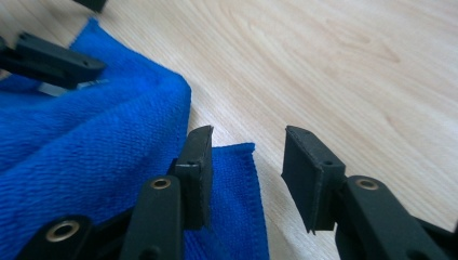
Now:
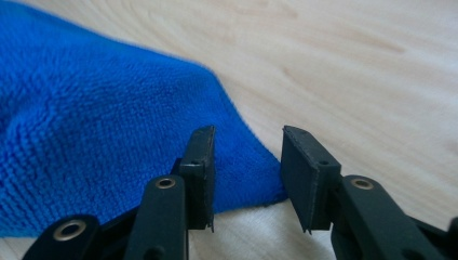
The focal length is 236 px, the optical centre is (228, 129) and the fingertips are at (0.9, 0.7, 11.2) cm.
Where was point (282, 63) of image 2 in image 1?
[385, 110]
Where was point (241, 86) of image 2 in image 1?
[344, 125]
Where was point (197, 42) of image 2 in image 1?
[299, 68]
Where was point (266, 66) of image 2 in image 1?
[369, 110]
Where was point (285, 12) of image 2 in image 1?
[387, 55]
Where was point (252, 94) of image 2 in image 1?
[354, 136]
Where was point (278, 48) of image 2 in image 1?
[381, 93]
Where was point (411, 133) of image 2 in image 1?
out of view
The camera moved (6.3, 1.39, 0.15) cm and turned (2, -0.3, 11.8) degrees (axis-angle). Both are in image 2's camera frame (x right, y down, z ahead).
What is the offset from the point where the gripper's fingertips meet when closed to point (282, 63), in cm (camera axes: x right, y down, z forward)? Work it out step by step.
Same point in image 1: (385, 110)
Lens distortion: small
With the camera's turn undone = (385, 110) rotated by (-2, 0.3, -11.8) degrees = (380, 86)
Shift in x = 380 - 282 = 98 px
Pixels from centre = 380 - 228 = 152 px
Depth = (focal length × move right - pixels from centre × move ahead) / shift = (236 × 6.3 - 152 × 0.15) / 98 = (1486.8 - 22.8) / 98 = 1464 / 98 = 14.9 cm
Right of the camera = (x - centre x) × depth / focal length = (282 - 228) × 14.9 / 236 = 3.4 cm
Down from the camera = (y - centre y) × depth / focal length = (63 - 129) × 14.9 / 236 = -4.2 cm
Offset = (right, down, depth) - fingertips = (3.4, -4.2, 14.9) - (0.9, 0.7, 11.2) = (2.5, -4.9, 3.7) cm
Would the fingertips close on that exact spot? no
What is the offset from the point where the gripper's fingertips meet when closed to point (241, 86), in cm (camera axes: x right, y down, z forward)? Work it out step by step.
Same point in image 1: (344, 125)
Lens distortion: small
With the camera's turn undone = (344, 125) rotated by (-2, 0.3, -11.8) degrees = (343, 109)
Shift in x = 343 - 241 = 102 px
Pixels from centre = 343 - 228 = 115 px
Depth = (focal length × move right - pixels from centre × move ahead) / shift = (236 × 6.3 - 115 × 0.15) / 102 = (1486.8 - 17.25) / 102 = 1469.55 / 102 = 14.4 cm
Right of the camera = (x - centre x) × depth / focal length = (241 - 228) × 14.4 / 236 = 0.8 cm
Down from the camera = (y - centre y) × depth / focal length = (86 - 129) × 14.4 / 236 = -2.6 cm
Offset = (right, down, depth) - fingertips = (0.8, -2.6, 14.4) - (0.9, 0.7, 11.2) = (-0.1, -3.3, 3.2) cm
Would the fingertips close on that exact spot? no
